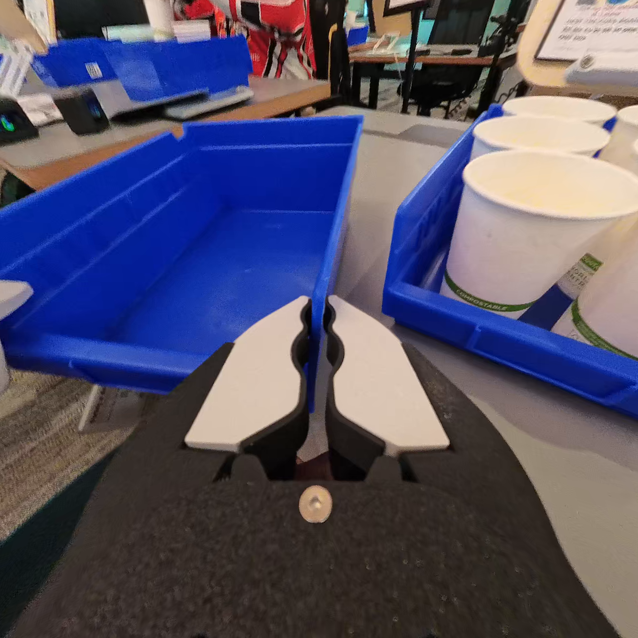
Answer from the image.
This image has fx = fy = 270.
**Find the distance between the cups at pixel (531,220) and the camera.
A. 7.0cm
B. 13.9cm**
B. 13.9cm

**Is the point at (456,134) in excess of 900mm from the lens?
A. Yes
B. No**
B. No

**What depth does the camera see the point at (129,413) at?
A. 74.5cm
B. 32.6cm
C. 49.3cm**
C. 49.3cm

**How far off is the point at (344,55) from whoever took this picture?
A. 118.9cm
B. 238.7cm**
A. 118.9cm

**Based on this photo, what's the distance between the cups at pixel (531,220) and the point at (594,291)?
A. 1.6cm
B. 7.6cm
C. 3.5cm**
B. 7.6cm

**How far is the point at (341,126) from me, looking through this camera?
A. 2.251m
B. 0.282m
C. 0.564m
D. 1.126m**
B. 0.282m

